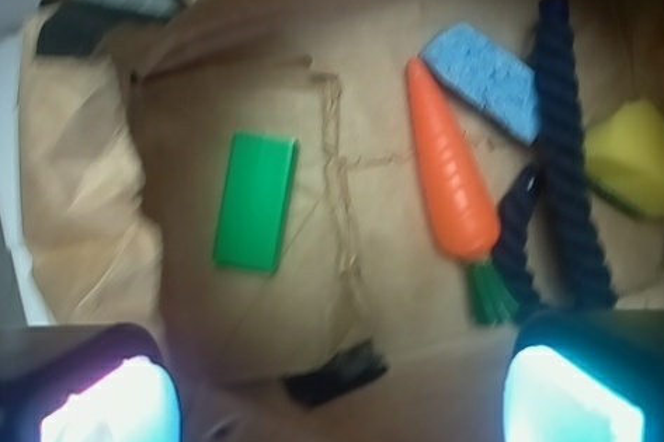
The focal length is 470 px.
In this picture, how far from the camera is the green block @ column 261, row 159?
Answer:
~8.4 in
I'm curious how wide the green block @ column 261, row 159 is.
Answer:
~1.2 in
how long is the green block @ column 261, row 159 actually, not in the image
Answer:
~2.4 in
